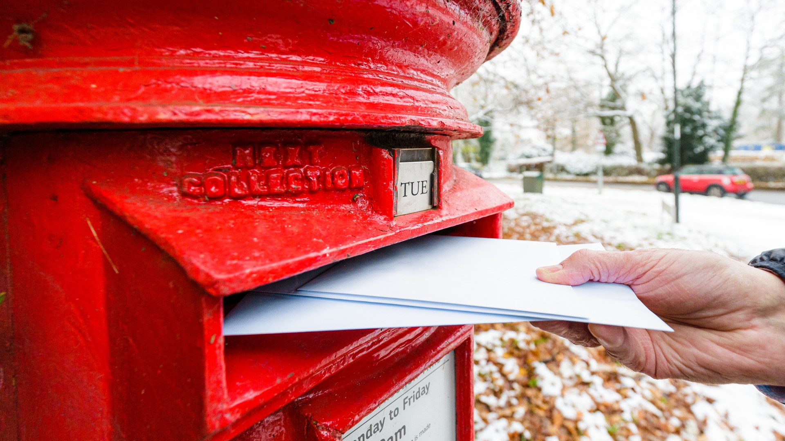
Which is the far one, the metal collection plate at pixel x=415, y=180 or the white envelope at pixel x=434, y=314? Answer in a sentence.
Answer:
In this photo, of the metal collection plate at pixel x=415, y=180 and the white envelope at pixel x=434, y=314, the more distant one is the metal collection plate.
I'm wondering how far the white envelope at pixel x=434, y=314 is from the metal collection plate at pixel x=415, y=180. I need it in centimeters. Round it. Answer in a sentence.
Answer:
The Euclidean distance from the metal collection plate at pixel x=415, y=180 to the white envelope at pixel x=434, y=314 measures 8cm.
